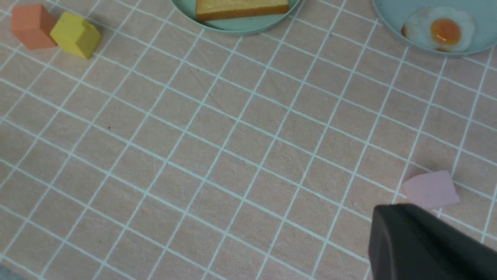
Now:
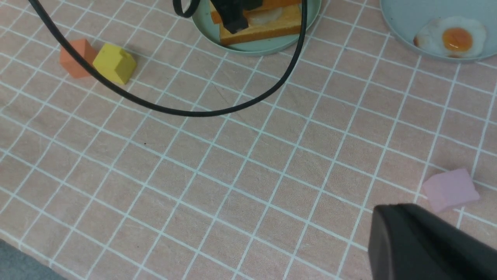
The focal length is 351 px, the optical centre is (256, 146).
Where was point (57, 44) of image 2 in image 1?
[9, 8]
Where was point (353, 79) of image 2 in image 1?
[337, 67]
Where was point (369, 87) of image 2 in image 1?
[353, 77]
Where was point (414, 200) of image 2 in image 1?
[394, 199]
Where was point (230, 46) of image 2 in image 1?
[207, 22]
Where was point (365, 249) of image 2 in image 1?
[341, 248]
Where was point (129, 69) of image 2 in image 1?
[92, 42]
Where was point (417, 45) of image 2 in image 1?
[404, 35]
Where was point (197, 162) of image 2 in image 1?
[167, 151]
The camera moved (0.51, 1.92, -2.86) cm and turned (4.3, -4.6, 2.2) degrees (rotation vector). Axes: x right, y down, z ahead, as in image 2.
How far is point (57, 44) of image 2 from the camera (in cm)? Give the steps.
In image 1: (9, 8)
Lens distortion: small
Corrected for the turn = (9, 8) rotated by (-4.3, 4.6, -2.2) degrees = (50, 52)
Shift in y = 52 - 44 = 8 px, too small to triangulate
Estimated depth ≈ 53.1 cm
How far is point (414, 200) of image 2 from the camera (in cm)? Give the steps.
In image 1: (394, 199)
Lens distortion: small
Corrected for the turn = (394, 199) rotated by (-4.3, 4.6, -2.2) degrees = (433, 223)
Shift in y = 223 - 200 = 23 px
Pixels from centre = 223 - 146 = 77 px
Depth = (focal length · move down - pixels from centre · move ahead) / shift = (351 · 1.92 - 77 · (-2.86)) / 23 = (673.92 - (-220.22)) / 23 = 894.14 / 23 = 38.9 cm
